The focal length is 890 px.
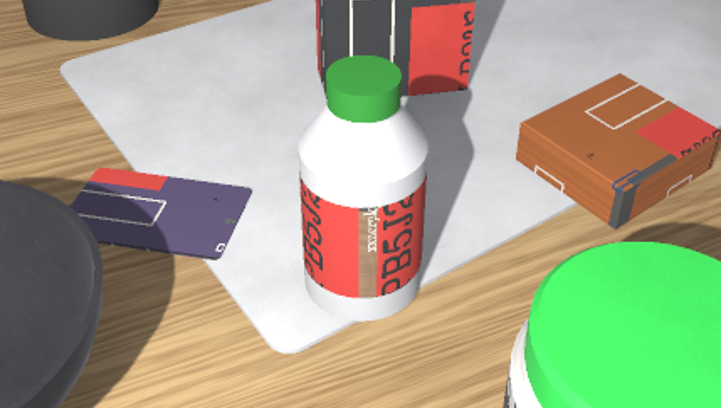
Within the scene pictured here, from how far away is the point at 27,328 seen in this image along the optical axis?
39.5cm

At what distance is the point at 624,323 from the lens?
21.8 cm

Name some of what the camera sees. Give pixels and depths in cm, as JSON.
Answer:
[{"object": "bottle", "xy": [362, 193], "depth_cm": 35.5}, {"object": "jar", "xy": [647, 397], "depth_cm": 20.2}]

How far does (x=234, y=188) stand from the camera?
47.2cm

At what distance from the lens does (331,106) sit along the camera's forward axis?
0.350 m

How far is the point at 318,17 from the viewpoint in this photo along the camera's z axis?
0.524m

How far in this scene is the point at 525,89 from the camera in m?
0.545

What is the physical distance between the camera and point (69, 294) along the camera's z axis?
1.265ft
